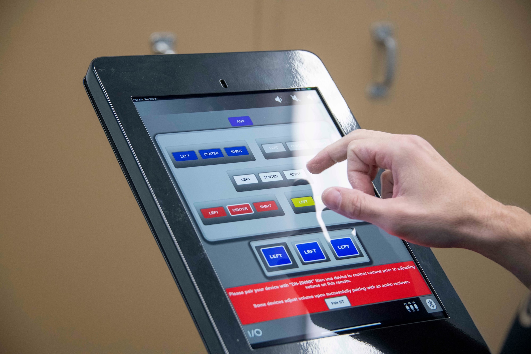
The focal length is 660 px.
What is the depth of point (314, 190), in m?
0.558
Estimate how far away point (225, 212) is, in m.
0.519
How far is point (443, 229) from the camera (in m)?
0.523
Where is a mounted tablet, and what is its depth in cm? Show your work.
Position in the image: (266, 207)
Edge pixels: (120, 57), (406, 350)
Apparent size = √((406 − 120)² + (350 − 57)²) = 409 px
Actual size ≈ 32.5 cm
Depth = focal length × actual size ÷ apparent size = 660 × 32.5 ÷ 409 = 52.4 cm
